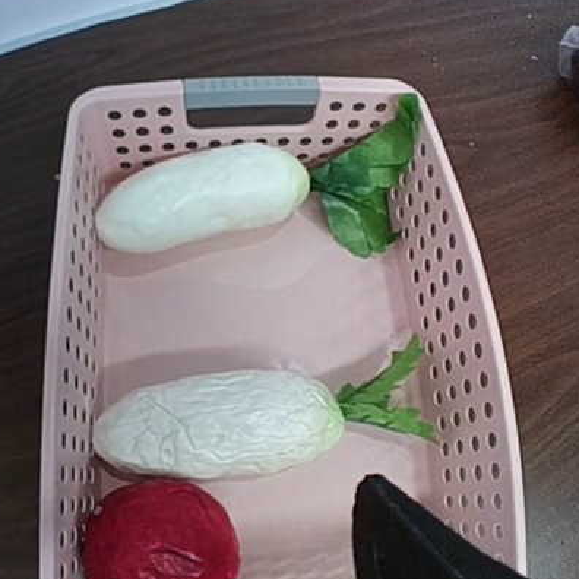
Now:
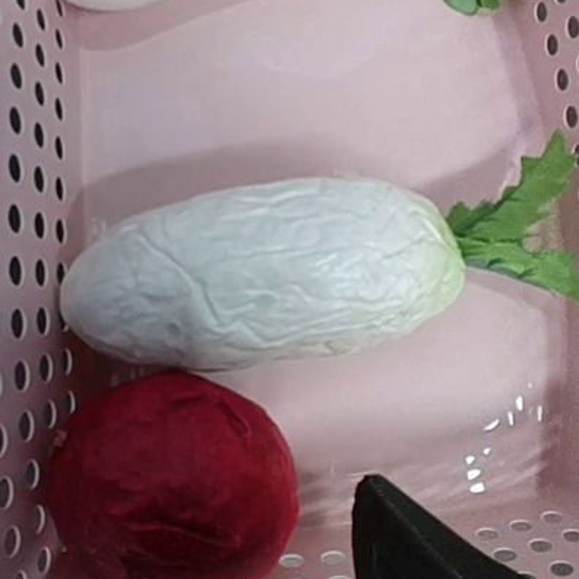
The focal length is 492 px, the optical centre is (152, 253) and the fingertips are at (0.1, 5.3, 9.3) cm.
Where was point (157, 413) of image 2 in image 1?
[160, 496]
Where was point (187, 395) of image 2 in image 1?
[177, 488]
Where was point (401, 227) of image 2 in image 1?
[299, 397]
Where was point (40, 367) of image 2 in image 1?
[80, 473]
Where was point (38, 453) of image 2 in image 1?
[77, 525]
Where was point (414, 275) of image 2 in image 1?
[306, 424]
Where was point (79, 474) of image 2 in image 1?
[113, 530]
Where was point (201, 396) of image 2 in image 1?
[184, 489]
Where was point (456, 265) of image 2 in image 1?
[336, 419]
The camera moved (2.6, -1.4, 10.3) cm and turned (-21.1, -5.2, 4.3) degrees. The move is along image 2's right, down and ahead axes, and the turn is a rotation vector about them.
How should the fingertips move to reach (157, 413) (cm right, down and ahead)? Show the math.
Same point in image 1: (160, 496)
Lens distortion: too large to triangulate
Depth ≈ 11.9 cm
Right of the camera = (x − centre x) × depth / focal length = (157 − 152) × 11.9 / 492 = 0.1 cm
Down from the camera = (y − centre y) × depth / focal length = (413 − 253) × 11.9 / 492 = 3.9 cm
Offset = (right, down, depth) − fingertips = (0.1, 3.9, 11.9) − (0.1, 5.3, 9.3) = (0.0, -1.4, 2.6) cm
Between the fingers? no
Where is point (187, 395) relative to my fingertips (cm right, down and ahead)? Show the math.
Same point in image 1: (177, 488)
Lens distortion: too large to triangulate
Depth ≈ 12.4 cm
Right of the camera = (x − centre x) × depth / focal length = (187 − 152) × 12.4 / 492 = 0.9 cm
Down from the camera = (y − centre y) × depth / focal length = (395 − 253) × 12.4 / 492 = 3.6 cm
Offset = (right, down, depth) − fingertips = (0.9, 3.6, 12.4) − (0.1, 5.3, 9.3) = (0.8, -1.7, 3.1) cm
Between the fingers? no
